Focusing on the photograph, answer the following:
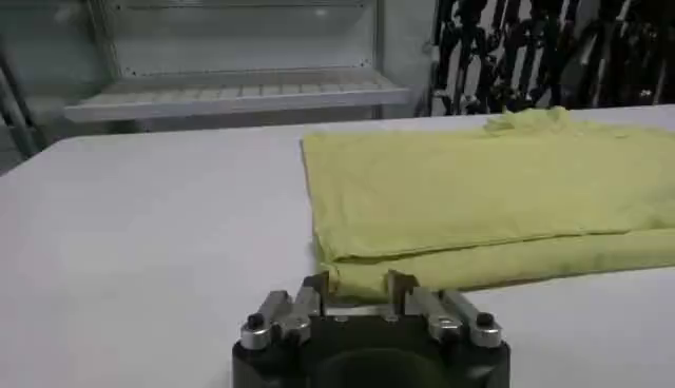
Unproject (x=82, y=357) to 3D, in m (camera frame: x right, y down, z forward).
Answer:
(-0.137, 0.086, 0.185)

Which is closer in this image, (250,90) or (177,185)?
(177,185)

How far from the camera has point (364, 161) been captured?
1.294 feet

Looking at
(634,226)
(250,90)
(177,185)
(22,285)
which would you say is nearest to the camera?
(22,285)

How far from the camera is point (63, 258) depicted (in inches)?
10.11

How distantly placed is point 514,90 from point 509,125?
0.819 m

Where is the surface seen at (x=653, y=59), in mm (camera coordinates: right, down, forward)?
(1129, -498, 1243)

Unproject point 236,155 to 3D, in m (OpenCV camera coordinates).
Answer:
(-0.125, -0.053, 0.427)

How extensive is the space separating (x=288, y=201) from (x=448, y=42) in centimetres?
107.0

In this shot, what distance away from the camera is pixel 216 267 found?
9.82 inches

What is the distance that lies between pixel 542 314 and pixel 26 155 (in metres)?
1.034

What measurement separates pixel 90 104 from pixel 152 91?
0.567ft

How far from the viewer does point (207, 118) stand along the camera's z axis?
4.068 ft

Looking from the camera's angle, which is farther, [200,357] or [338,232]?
[338,232]

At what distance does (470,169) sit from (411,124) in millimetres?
179

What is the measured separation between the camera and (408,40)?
0.974 metres

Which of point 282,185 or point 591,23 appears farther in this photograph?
point 591,23

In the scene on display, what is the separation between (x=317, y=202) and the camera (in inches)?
12.37

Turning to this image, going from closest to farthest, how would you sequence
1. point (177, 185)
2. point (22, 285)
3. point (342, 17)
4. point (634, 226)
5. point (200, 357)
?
point (200, 357)
point (22, 285)
point (634, 226)
point (177, 185)
point (342, 17)

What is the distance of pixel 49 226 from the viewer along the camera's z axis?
29.4 cm

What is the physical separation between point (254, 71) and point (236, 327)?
1162 millimetres

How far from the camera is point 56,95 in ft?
2.796

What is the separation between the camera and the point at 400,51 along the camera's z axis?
104.3cm
